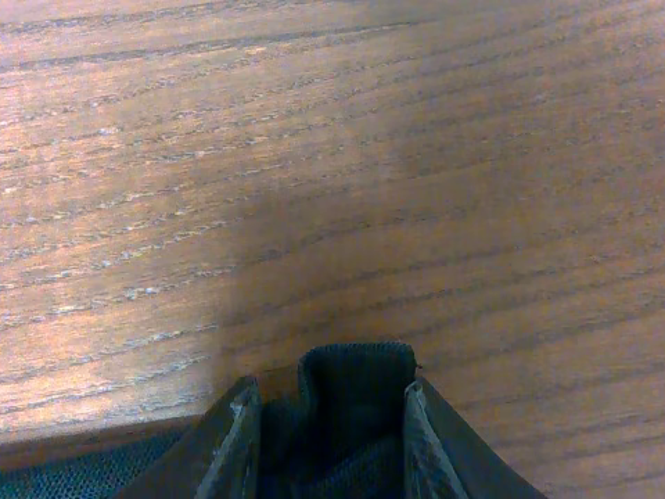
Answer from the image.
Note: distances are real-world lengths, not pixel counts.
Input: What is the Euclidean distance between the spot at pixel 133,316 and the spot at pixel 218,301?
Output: About 2.0 cm, straight-line.
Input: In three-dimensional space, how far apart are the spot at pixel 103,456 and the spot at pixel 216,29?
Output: Close to 10.3 cm.
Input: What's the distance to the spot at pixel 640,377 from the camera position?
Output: Approximately 10.0 cm.
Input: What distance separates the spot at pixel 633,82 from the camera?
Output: About 10.7 cm.
